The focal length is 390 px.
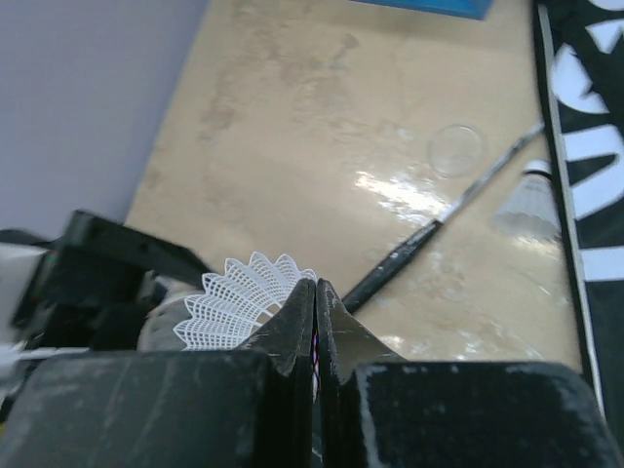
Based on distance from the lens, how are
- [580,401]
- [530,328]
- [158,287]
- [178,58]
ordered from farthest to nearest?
1. [178,58]
2. [530,328]
3. [158,287]
4. [580,401]

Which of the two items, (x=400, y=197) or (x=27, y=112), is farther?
(x=27, y=112)

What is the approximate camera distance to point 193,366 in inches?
1.31

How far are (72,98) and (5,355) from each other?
55.3 centimetres

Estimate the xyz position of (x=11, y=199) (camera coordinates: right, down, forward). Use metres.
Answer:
(-0.507, -0.067, 0.622)

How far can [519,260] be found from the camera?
1.316 ft

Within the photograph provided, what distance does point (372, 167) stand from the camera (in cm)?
50.3

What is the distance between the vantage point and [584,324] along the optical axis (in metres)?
0.338

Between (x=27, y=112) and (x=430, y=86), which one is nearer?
(x=430, y=86)

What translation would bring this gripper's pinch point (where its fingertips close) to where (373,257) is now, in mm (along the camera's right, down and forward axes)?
(70, 5, 335)

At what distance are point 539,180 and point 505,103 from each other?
4.29 inches

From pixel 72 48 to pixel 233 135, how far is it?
0.284 meters

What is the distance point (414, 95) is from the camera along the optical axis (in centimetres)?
48.7

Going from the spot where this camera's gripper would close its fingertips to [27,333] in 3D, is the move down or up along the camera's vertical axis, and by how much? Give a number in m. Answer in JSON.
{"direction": "down", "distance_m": 0.040}

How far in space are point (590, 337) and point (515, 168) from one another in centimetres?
18.5

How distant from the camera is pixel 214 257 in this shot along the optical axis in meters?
0.622

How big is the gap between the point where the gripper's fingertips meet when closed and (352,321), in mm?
52

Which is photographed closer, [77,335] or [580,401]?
[580,401]

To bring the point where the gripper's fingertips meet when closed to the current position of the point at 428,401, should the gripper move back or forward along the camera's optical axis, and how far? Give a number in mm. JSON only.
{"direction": "back", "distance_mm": 118}

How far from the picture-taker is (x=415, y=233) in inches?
17.48

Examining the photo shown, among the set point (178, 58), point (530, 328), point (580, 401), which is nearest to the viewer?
point (580, 401)

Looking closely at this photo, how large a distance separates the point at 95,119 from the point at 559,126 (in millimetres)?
706

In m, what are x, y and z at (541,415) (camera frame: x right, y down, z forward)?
(0.018, 0.014, 0.030)

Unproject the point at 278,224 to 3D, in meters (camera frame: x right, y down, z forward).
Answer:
(-0.061, -0.023, 0.567)

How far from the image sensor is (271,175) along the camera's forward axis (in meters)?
0.587

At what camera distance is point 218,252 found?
0.620 meters
